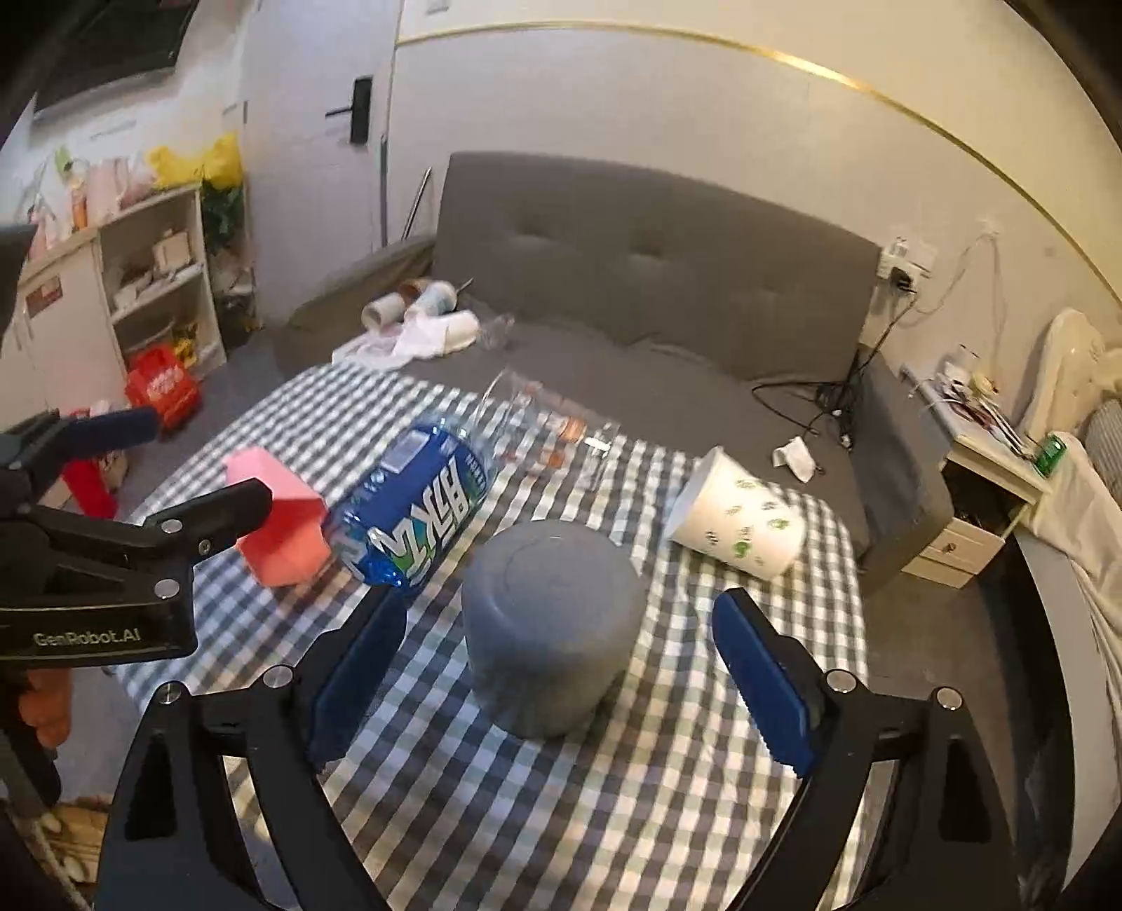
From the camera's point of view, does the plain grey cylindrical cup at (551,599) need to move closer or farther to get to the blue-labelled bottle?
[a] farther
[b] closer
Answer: a
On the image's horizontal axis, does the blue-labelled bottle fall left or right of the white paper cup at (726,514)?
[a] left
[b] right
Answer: a
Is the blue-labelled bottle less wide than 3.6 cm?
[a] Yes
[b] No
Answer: b
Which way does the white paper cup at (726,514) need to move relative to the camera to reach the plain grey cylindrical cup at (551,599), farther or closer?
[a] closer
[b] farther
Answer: a
